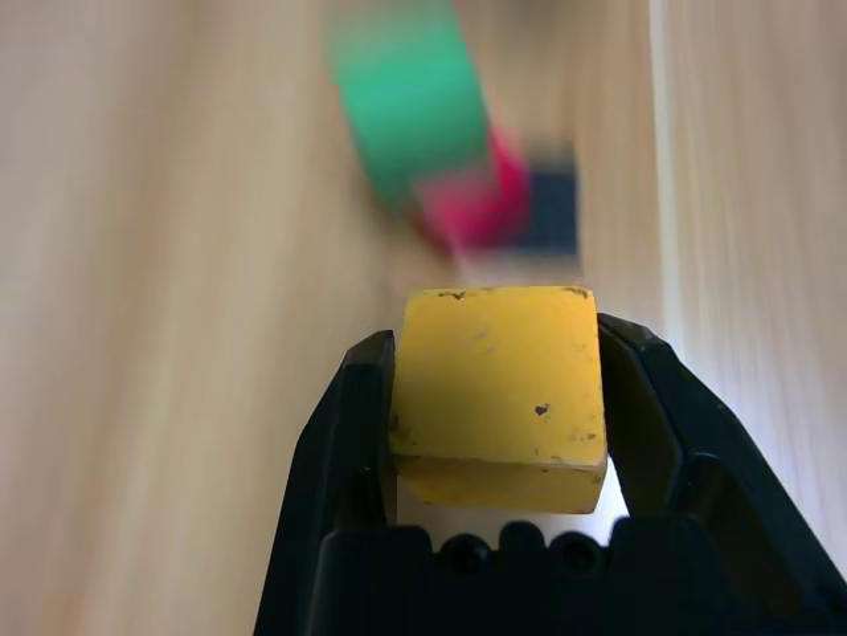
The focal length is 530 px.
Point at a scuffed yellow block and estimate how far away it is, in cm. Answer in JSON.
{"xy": [496, 390], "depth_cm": 10.0}
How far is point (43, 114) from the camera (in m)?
0.279
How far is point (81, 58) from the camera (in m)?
0.288
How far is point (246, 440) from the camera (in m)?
0.212
